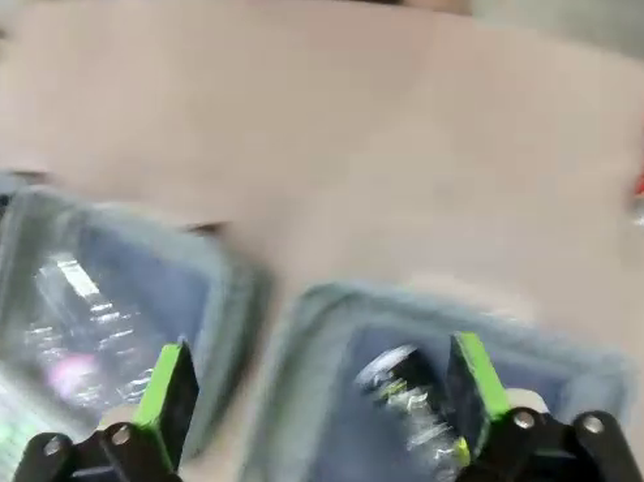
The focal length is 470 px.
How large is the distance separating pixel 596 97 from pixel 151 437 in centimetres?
48.5

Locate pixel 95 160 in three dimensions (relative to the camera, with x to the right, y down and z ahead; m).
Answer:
(-0.304, -0.107, 0.579)

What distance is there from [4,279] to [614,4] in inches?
72.12

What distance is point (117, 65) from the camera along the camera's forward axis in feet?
2.011

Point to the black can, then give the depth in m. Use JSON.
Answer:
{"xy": [409, 405], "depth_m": 0.363}

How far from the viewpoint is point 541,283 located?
39.4 centimetres

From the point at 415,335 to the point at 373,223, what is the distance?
115mm

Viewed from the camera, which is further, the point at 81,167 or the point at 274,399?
the point at 81,167

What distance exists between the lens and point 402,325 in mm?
413

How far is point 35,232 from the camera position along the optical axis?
0.487 m

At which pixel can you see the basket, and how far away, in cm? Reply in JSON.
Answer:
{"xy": [335, 300], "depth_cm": 40.6}

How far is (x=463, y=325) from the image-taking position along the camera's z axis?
0.394 m

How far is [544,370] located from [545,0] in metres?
1.479

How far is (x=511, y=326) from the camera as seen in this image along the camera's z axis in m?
0.322

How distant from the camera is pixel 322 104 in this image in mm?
496

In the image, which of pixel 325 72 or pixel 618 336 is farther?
pixel 325 72

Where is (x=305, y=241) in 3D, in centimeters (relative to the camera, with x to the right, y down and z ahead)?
(-1.6, 0.1, 46.7)

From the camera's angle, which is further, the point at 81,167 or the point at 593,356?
the point at 81,167

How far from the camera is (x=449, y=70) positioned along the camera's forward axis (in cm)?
46.2
